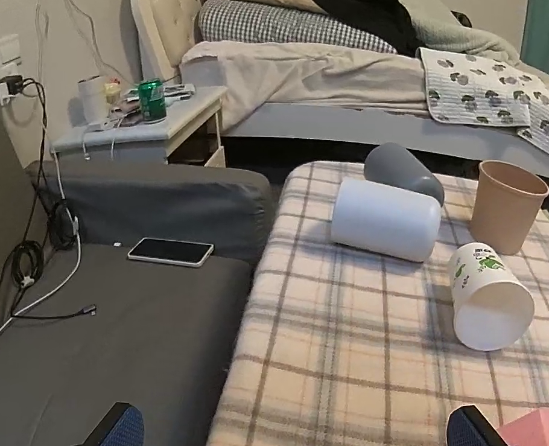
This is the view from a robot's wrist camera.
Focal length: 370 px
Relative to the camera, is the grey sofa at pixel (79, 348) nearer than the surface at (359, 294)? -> no
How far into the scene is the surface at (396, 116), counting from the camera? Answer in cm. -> around 125.8 centimeters
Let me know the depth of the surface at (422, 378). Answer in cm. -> around 25.1 centimeters
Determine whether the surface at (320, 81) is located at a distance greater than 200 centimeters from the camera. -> no
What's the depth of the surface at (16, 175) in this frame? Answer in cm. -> around 64.9 centimeters
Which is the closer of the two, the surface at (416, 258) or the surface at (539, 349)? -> the surface at (539, 349)
